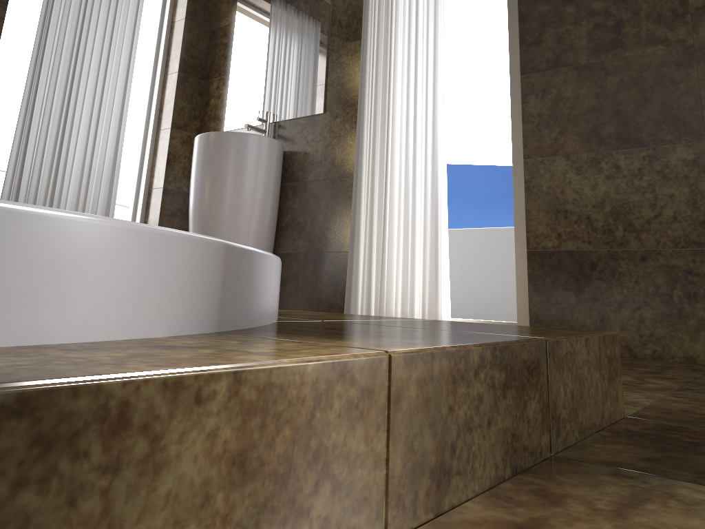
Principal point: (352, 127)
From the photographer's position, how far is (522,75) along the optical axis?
2476 mm

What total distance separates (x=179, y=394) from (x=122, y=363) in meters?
0.04

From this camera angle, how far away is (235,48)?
12.0 ft

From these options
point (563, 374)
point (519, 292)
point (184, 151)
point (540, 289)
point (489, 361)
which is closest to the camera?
point (489, 361)

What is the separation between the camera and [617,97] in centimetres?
222

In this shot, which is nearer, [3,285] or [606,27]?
[3,285]

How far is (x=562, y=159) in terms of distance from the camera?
2289mm

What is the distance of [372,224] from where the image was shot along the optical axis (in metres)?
2.68

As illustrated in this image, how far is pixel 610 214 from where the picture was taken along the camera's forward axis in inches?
84.1

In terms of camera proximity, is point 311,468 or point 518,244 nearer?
point 311,468

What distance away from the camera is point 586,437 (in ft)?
2.50

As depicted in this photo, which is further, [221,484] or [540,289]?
[540,289]

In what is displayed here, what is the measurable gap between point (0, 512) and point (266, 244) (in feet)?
8.94

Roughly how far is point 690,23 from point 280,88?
2015 mm

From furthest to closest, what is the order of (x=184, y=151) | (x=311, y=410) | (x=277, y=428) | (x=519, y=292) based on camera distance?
(x=184, y=151) > (x=519, y=292) > (x=311, y=410) > (x=277, y=428)

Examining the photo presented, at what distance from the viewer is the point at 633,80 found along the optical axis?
7.22 ft

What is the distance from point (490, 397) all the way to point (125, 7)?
10.7 ft

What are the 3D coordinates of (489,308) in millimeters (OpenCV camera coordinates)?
(1144, 1504, 4957)

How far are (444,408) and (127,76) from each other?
3.13 m

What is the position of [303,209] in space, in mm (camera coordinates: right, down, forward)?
(-246, 413, 3017)

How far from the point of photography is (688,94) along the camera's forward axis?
6.82 ft

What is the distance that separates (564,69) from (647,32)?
0.32 meters

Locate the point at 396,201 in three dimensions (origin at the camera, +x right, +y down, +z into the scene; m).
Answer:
(0.20, 0.33, 2.67)
